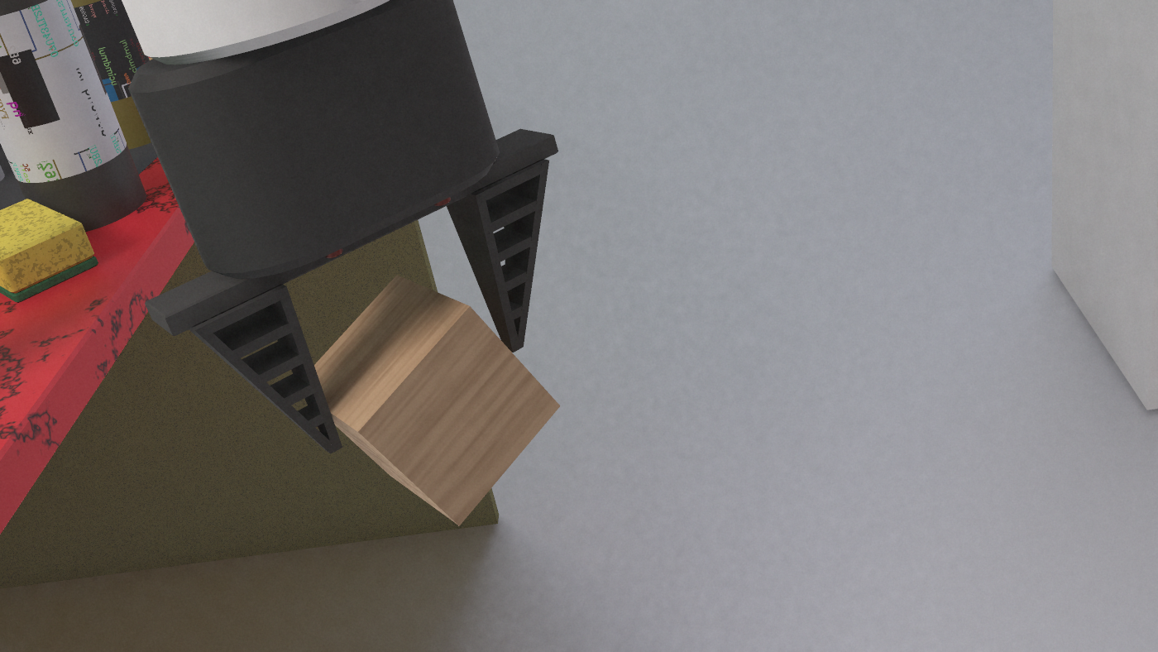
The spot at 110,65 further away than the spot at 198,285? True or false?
true
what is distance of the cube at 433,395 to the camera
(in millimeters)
344mm
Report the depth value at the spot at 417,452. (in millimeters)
346mm
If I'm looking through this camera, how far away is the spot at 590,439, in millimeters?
1850mm
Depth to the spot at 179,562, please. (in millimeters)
1766mm
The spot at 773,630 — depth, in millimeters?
1446mm
